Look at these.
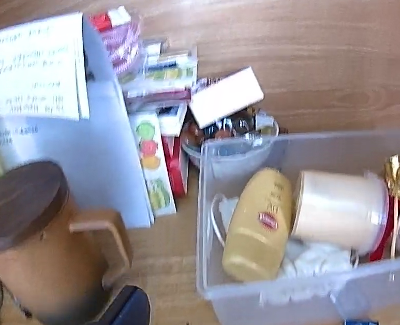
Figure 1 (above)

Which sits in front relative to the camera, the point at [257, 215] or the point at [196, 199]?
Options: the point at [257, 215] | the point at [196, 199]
the point at [257, 215]
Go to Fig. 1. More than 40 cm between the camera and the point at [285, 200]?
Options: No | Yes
No
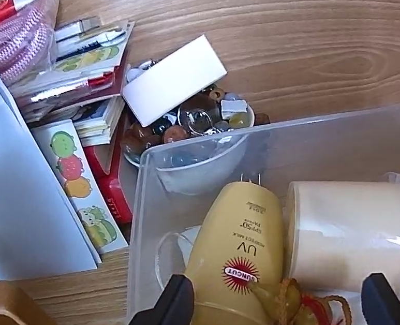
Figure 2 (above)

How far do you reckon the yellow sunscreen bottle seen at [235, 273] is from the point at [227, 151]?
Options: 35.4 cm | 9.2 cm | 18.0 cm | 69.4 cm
9.2 cm
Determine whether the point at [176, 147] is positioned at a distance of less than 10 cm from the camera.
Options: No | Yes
No
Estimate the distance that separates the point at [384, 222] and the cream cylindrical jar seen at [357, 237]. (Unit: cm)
1.5 cm
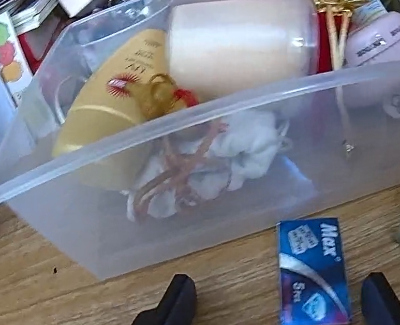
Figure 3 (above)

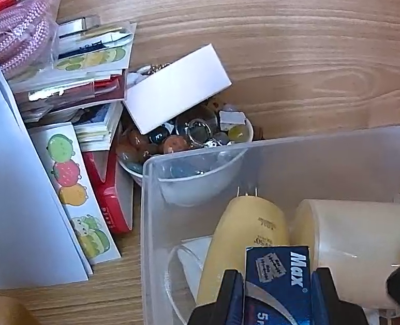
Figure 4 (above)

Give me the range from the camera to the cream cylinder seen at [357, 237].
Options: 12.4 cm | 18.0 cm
12.4 cm
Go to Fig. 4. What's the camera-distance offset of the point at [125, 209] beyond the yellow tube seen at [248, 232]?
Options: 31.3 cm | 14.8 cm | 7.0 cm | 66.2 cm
7.0 cm
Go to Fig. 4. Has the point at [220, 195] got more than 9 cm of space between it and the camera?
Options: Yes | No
Yes
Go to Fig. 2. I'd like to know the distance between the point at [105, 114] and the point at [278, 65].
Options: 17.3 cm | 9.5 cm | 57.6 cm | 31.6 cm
17.3 cm
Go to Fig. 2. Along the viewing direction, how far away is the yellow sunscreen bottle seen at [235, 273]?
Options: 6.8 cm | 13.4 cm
13.4 cm
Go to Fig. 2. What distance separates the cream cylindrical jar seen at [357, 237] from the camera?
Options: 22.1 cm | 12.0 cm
12.0 cm
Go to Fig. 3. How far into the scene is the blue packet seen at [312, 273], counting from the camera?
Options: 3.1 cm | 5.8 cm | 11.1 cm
11.1 cm
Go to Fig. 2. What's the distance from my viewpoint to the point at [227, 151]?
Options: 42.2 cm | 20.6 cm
20.6 cm
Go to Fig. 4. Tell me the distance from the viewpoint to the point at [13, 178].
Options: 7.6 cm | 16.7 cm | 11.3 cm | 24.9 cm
16.7 cm
